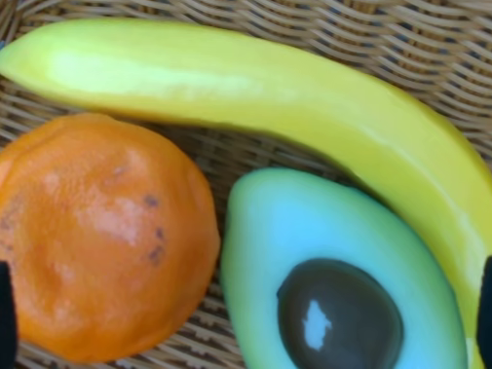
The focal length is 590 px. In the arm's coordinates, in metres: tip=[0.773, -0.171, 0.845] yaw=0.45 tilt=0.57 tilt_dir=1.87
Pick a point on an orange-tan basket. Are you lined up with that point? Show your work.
Orange-tan basket: pixel (449, 32)
Where the gripper would land: (228, 273)
Gap right in the picture: about 0.071 m
Gap up in the picture: about 0.075 m
Picture right, in the arm's axes = (cos(yaw), sin(yaw)) = (cos(0.45), sin(0.45)) = (0.900, 0.435)
Picture up, in the arm's axes = (-sin(yaw), cos(yaw)) = (-0.435, 0.900)
Move = gap right * picture right + gap up * picture up = 0.071 * (0.900, 0.435) + 0.075 * (-0.435, 0.900) = (0.031, 0.098) m
New position = tip + move = (0.773, -0.171) + (0.031, 0.098) = (0.804, -0.073) m
Distance to move = sqrt(0.031^2 + 0.098^2) = 0.103 m
Lined up (within 0.02 m)? 0.103 >= 0.02, so no
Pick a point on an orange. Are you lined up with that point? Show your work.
Orange: pixel (96, 210)
Where the gripper would land: (228, 273)
Gap right in the picture: about -0.037 m
Gap up in the picture: about 0.018 m
Picture right, in the arm's axes = (cos(yaw), sin(yaw)) = (cos(0.45), sin(0.45)) = (0.900, 0.435)
Picture up, in the arm's axes = (-sin(yaw), cos(yaw)) = (-0.435, 0.900)
Move = gap right * picture right + gap up * picture up = -0.037 * (0.900, 0.435) + 0.018 * (-0.435, 0.900) = (-0.041, 0.000) m
New position = tip + move = (0.773, -0.171) + (-0.041, 0.000) = (0.732, -0.171) m
Distance to move = sqrt((-0.041)^2 + 0.000^2) = 0.041 m
Lined up (within 0.02 m)? 0.041 >= 0.02, so no
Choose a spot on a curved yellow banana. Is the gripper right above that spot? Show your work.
Curved yellow banana: pixel (157, 71)
Where the gripper would land: (228, 273)
Gap right in the picture: about -0.022 m
Gap up in the picture: about 0.061 m
Picture right, in the arm's axes = (cos(yaw), sin(yaw)) = (cos(0.45), sin(0.45)) = (0.900, 0.435)
Picture up, in the arm's axes = (-sin(yaw), cos(yaw)) = (-0.435, 0.900)
Move = gap right * picture right + gap up * picture up = -0.022 * (0.900, 0.435) + 0.061 * (-0.435, 0.900) = (-0.046, 0.045) m
New position = tip + move = (0.773, -0.171) + (-0.046, 0.045) = (0.727, -0.126) m
Distance to move = sqrt((-0.046)^2 + 0.045^2) = 0.064 m
Lined up (within 0.02 m)? 0.064 >= 0.02, so no
